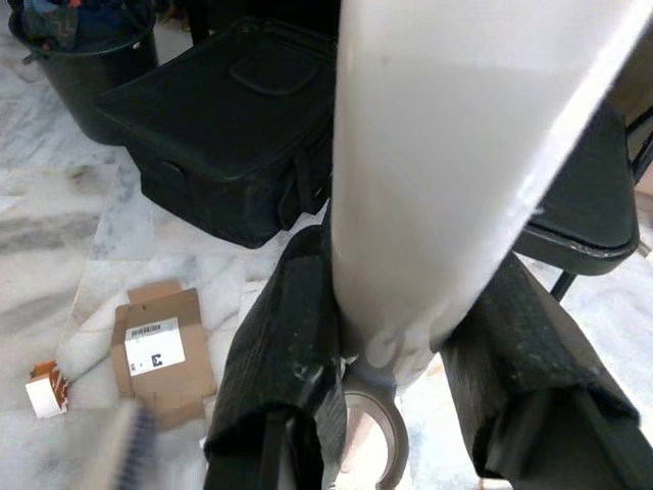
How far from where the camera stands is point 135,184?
971 millimetres

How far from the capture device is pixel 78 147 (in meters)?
1.020

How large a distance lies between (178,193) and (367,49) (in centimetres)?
85.4

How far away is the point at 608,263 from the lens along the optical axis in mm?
463

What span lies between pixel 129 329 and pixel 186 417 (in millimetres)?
188

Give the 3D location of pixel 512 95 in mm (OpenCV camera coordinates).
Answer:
(27, -21, 60)

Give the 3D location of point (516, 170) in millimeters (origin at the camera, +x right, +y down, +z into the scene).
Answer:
(29, -11, 65)

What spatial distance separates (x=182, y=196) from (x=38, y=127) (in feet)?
1.702

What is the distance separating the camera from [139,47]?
872 millimetres

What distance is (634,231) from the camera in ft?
1.606

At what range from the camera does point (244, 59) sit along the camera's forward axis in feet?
2.968

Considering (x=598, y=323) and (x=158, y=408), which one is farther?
(x=598, y=323)

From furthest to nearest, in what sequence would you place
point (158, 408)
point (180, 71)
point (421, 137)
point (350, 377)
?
point (180, 71) > point (158, 408) > point (350, 377) > point (421, 137)

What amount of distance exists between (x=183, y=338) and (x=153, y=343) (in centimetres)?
5.0

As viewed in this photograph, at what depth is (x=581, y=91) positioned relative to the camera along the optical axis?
0.198 feet

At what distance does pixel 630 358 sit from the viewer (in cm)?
84.0

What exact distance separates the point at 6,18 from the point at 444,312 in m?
1.745

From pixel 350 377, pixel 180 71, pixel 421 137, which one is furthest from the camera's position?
pixel 180 71

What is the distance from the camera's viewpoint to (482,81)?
6.0cm

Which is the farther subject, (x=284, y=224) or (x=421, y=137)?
(x=284, y=224)

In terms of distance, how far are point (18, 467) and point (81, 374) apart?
0.149 meters

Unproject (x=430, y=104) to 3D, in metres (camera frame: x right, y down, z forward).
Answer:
(0.015, -0.021, 0.062)

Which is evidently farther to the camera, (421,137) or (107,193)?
(107,193)
